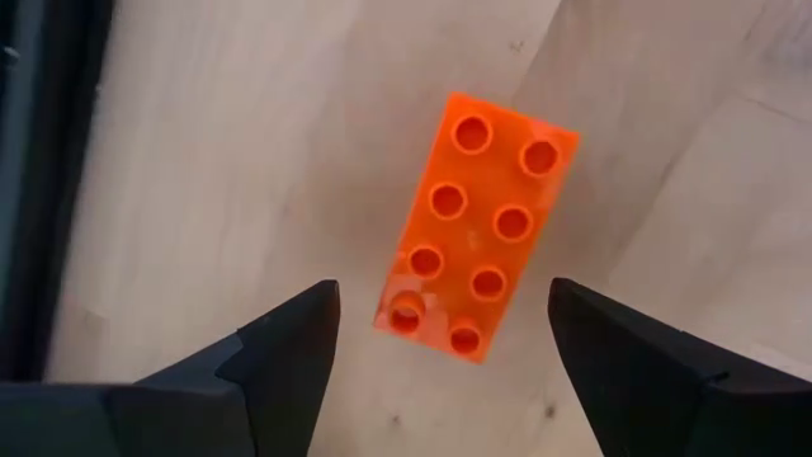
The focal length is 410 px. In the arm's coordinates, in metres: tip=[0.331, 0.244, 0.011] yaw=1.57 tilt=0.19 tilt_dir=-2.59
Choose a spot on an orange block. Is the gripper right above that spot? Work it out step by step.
Orange block: pixel (480, 229)
Where the gripper would land: (447, 304)
Offset right in the picture ≈ 0.007 m
Offset up in the picture ≈ 0.022 m
Picture right, in the arm's axes = (cos(yaw), sin(yaw)) = (cos(1.57), sin(1.57)) = (0.001, 1.000)
Picture up, in the arm's axes = (-sin(yaw), cos(yaw)) = (-1.000, 0.001)
Move = offset right × picture right + offset up × picture up = 0.007 × (0.001, 1.000) + 0.022 × (-1.000, 0.001) = (-0.022, 0.007) m
New position = tip + move = (0.331, 0.244) + (-0.022, 0.007) = (0.309, 0.251) m
Distance to move = √((-0.022)² + 0.007²) = 0.023 m
Lined up (within 0.02 m)? 0.023 ≥ 0.02, so no
